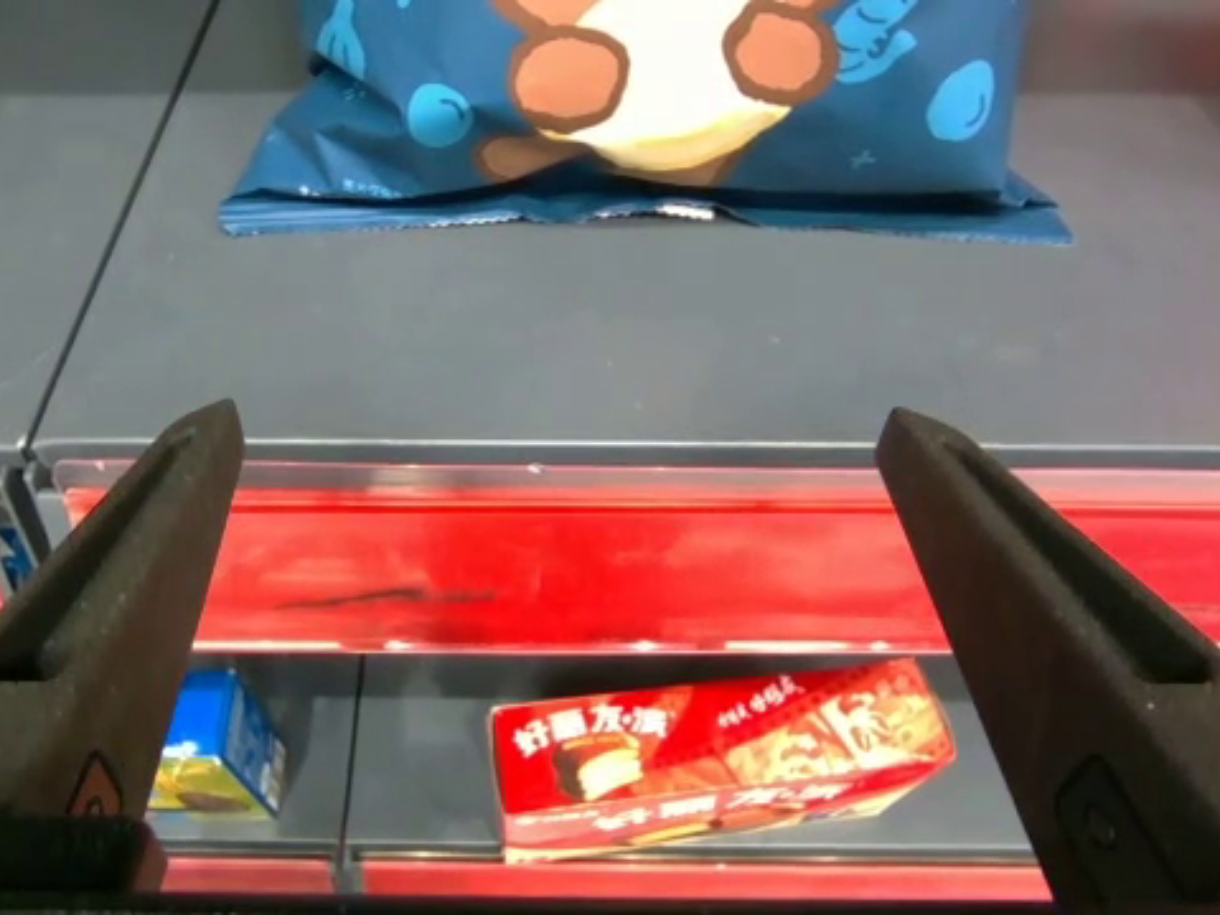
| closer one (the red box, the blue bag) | The blue bag |
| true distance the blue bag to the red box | 35.2 centimeters |
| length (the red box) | 24.1 centimeters |
